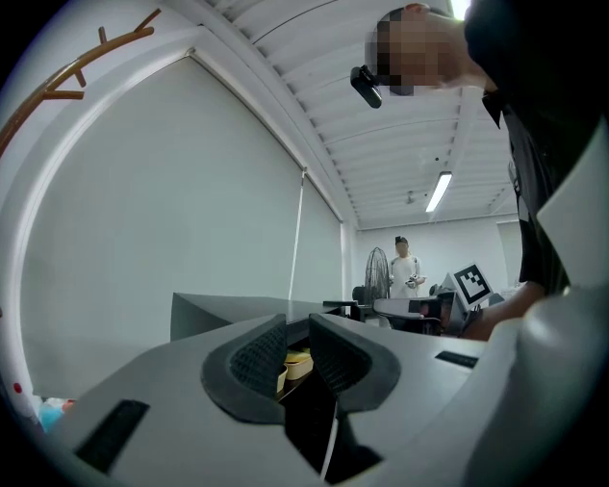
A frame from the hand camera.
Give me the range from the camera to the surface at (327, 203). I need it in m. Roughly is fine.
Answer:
2.5
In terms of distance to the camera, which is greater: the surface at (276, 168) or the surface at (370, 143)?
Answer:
surface at (370, 143)
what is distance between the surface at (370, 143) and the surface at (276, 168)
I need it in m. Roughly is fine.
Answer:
1.4
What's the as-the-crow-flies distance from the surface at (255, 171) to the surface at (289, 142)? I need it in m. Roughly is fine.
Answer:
0.7
